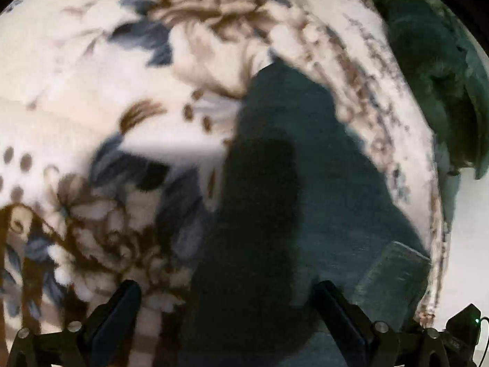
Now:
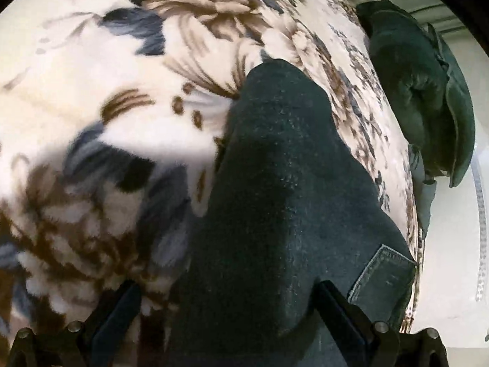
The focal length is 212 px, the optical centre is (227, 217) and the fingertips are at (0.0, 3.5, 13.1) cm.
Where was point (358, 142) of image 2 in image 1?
[375, 133]
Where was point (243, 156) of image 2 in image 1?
[248, 156]
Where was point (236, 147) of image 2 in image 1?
[242, 148]
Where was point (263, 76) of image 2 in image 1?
[267, 80]
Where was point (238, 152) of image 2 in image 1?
[244, 153]
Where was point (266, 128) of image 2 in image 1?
[269, 133]
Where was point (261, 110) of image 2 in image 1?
[265, 114]
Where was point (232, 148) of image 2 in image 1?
[238, 149]
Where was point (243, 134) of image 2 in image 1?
[248, 135]
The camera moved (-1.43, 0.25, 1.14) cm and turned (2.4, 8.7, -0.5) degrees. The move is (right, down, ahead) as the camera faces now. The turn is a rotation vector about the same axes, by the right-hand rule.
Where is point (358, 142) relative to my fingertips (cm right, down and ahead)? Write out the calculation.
In image 1: (375, 133)
Lens distortion: too large to triangulate
Depth ≈ 22.6 cm
Right of the camera ≈ 17.2 cm
Down from the camera ≈ -9.9 cm
Offset = (right, down, depth) - fingertips = (17.2, -9.9, 22.6) - (0.0, 3.5, 13.1) = (17.2, -13.4, 9.5) cm
Between the fingers? no
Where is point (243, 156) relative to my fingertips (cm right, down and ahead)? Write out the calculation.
In image 1: (248, 156)
Lens distortion: small
Corrected for the turn = (248, 156) rotated by (-2.4, -8.7, 0.5) degrees = (216, 166)
Disparity in x = 216 - 243 = -27 px
Pixels from centre = 216 - 227 = -11 px
Depth = (focal length × move right - pixels from centre × move ahead) / disparity = (212 × (-1.43) - (-11) × 1.14) / (-27) = (-303.16 - (-12.54)) / (-27) = -290.62 / (-27) = 10.8 cm
Right of the camera = (x - centre x) × depth / focal length = (243 - 227) × 10.8 / 212 = 0.8 cm
Down from the camera = (y - centre y) × depth / focal length = (156 - 217) × 10.8 / 212 = -3.1 cm
Offset = (right, down, depth) - fingertips = (0.8, -3.1, 10.8) - (0.0, 3.5, 13.1) = (0.8, -6.6, -2.3) cm
Between the fingers? no
